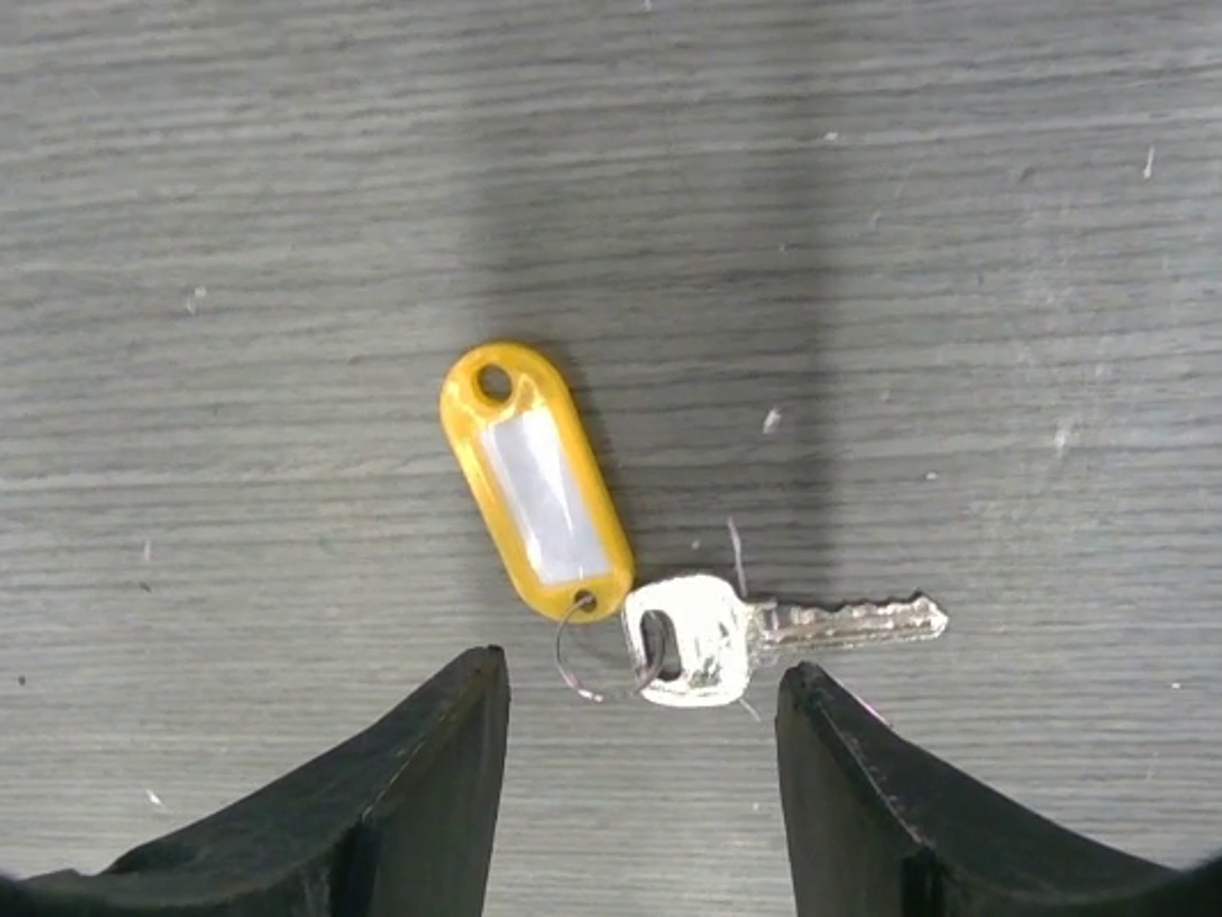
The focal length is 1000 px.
Prompt: In the horizontal range covered by the key at 739,636 and the yellow-orange tag at 510,422, is the key at 739,636 at the right or left end?
Response: right

Prompt: After a horizontal mirror of the image, is the yellow-orange tag at 510,422 found to the left or right of the key at 739,636?
Response: right

